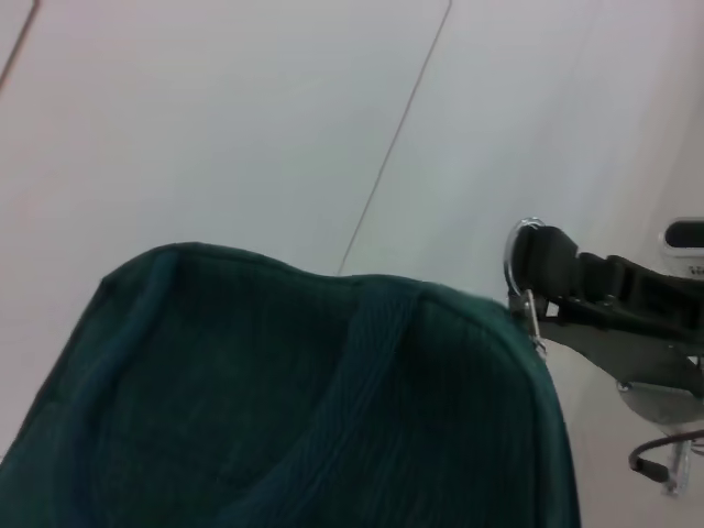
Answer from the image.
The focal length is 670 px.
Prompt: checking depth order, pixel [83, 90] or pixel [620, 232] nearer the camera? Reply in plain English.
Response: Pixel [83, 90] sits closer.

Prompt: checking depth order, pixel [580, 135] or pixel [380, 229] nearer the camera? Reply in plain English.
Response: Pixel [380, 229] sits closer.

Prompt: checking depth order, pixel [360, 139] or pixel [629, 437] nearer the camera? Reply in plain English.
Response: Pixel [360, 139] sits closer.

Prompt: How distant is pixel [238, 69] from pixel [580, 135] in centimeters? Reply in plain English.
Response: Around 71.2 cm, point to point.

Prompt: Estimate depth: pixel [238, 69]. Report lengths in centimeters. Reply in plain English.
Response: Close to 50.7 cm.

Prompt: Distance of pixel [380, 229] relative to pixel [360, 139] in centimeters? Reply in plain English.
Response: Estimated: 11.4 cm.

Prompt: Measure the straight-line distance from pixel [83, 90] to pixel [620, 232]. Report lengths in centimeters. Reply in plain English.
Response: Looks like 121.5 cm.

